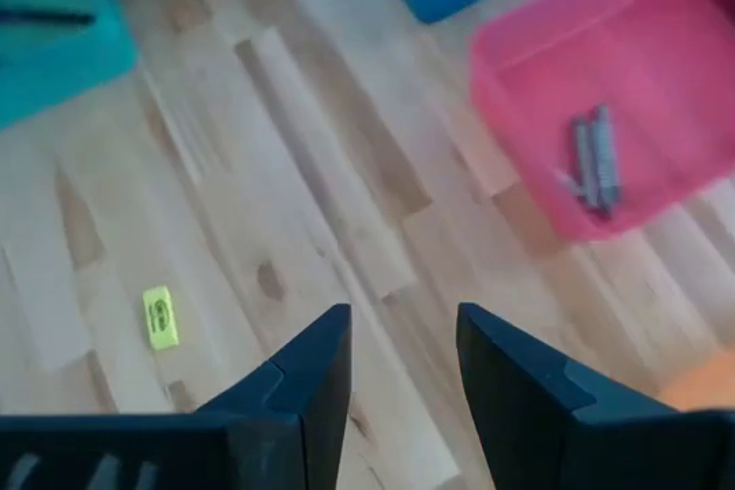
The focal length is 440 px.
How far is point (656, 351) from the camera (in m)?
0.34
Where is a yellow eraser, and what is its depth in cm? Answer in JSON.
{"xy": [158, 298], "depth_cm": 36.8}
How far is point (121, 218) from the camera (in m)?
0.39
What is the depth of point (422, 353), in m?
0.35
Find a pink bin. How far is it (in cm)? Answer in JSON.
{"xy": [678, 60], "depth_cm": 39.0}
